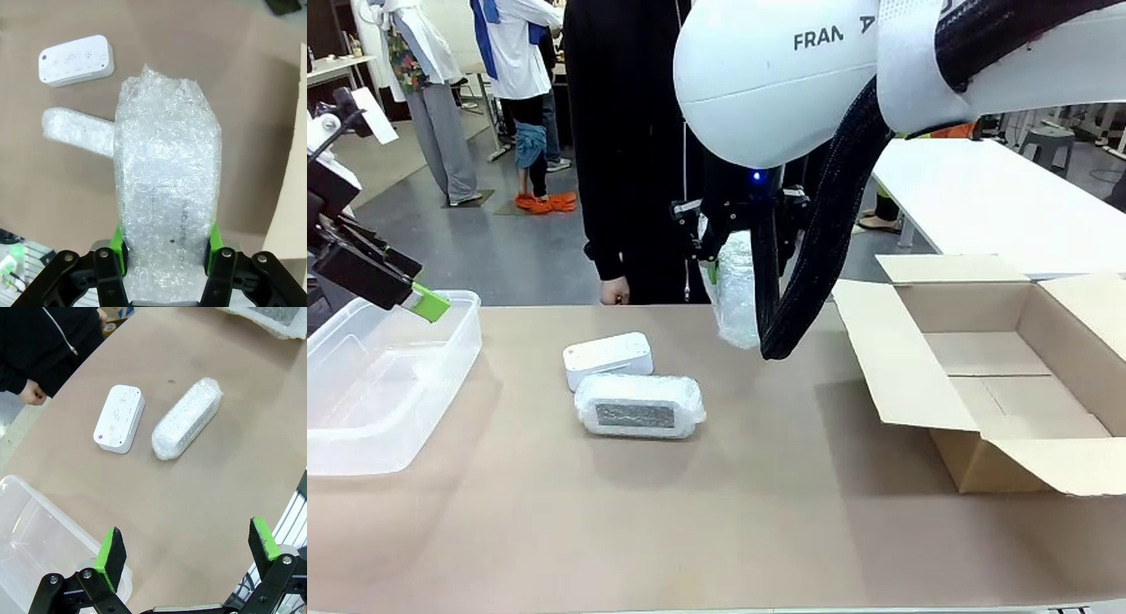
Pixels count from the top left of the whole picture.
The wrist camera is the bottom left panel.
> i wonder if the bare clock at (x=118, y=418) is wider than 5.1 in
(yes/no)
no
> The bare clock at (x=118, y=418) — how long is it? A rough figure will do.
about 6 in
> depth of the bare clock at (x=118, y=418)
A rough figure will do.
about 18 in
